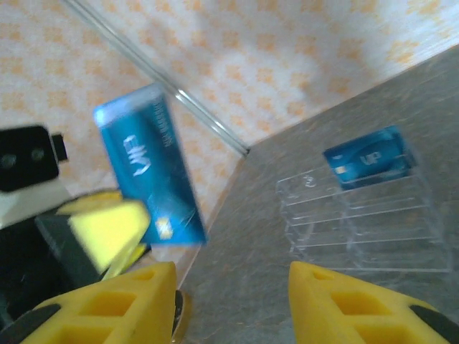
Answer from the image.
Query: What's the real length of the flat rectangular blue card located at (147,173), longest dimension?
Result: 3.4 inches.
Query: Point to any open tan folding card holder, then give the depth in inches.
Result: Not found.
